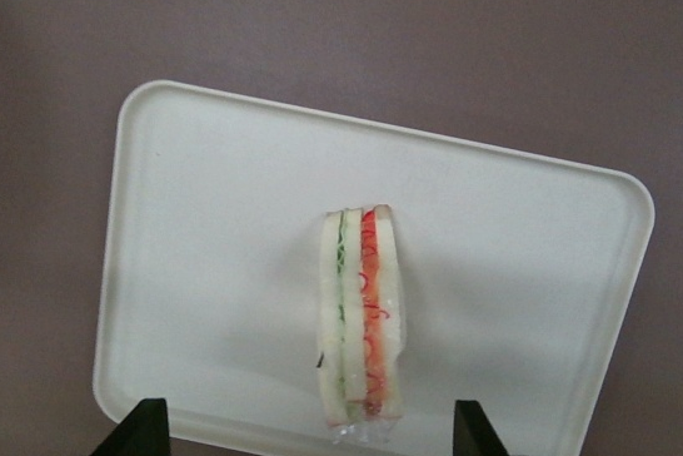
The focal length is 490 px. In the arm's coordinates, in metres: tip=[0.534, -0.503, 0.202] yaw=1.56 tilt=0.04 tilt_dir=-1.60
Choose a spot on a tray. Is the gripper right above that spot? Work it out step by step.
Tray: pixel (521, 247)
Going straight down, the gripper lands at: (341, 292)
Offset right in the image ≈ 0.128 m
Offset up in the image ≈ 0.022 m
Image right, in the arm's axes = (cos(yaw), sin(yaw)) = (cos(1.56), sin(1.56)) = (0.011, 1.000)
Image up, in the arm's axes = (-sin(yaw), cos(yaw)) = (-1.000, 0.011)
Move = offset right × image right + offset up × image up = 0.128 × (0.011, 1.000) + 0.022 × (-1.000, 0.011) = (-0.021, 0.128) m
Target = tip + move = (0.534, -0.503) + (-0.021, 0.128) = (0.513, -0.375) m
Distance to move = √((-0.021)² + 0.128²) = 0.130 m
Lined up (within 0.02 m)? 0.130 ≥ 0.02, so no
